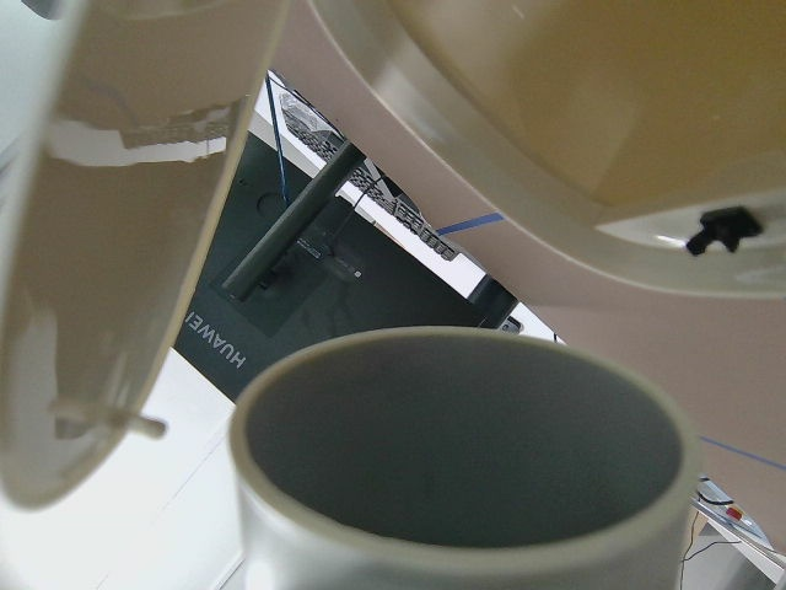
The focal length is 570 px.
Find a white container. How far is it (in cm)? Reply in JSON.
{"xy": [410, 457], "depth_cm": 14.4}
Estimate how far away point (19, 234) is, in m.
0.107
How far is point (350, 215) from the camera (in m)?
0.828
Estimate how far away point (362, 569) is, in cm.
7.5
